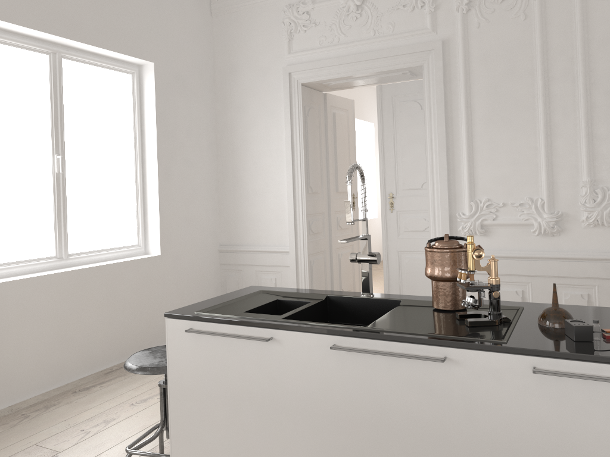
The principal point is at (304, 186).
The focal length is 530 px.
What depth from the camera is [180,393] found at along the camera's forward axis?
6.79 ft

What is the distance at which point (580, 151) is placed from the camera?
4.00m

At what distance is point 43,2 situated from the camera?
3865mm

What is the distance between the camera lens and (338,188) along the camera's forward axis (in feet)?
18.9

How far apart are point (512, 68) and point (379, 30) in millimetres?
1214

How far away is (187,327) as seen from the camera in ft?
6.73

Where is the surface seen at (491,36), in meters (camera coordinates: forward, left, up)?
(4.30, -1.53, 1.23)

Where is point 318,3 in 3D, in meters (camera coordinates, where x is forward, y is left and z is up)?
(5.01, -0.13, 1.74)

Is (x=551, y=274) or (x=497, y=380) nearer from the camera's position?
(x=497, y=380)

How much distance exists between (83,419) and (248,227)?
8.35 ft

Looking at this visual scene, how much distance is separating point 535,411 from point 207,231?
4294mm

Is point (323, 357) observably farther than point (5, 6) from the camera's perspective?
No

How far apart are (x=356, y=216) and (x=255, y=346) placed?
4.30 metres

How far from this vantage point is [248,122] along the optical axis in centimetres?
543

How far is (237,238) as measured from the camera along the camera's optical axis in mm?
5510

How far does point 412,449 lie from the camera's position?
1632 millimetres

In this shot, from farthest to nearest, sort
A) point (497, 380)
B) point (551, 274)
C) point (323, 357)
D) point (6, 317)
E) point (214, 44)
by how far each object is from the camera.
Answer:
point (214, 44), point (551, 274), point (6, 317), point (323, 357), point (497, 380)

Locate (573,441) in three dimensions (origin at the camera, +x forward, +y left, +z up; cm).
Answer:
(142, -73, -69)

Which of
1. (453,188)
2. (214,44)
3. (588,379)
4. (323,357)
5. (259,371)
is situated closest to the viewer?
(588,379)

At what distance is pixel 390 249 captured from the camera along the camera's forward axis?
209 inches

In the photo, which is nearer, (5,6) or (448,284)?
(448,284)

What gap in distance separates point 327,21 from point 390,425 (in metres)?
4.06

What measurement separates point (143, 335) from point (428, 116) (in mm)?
3128
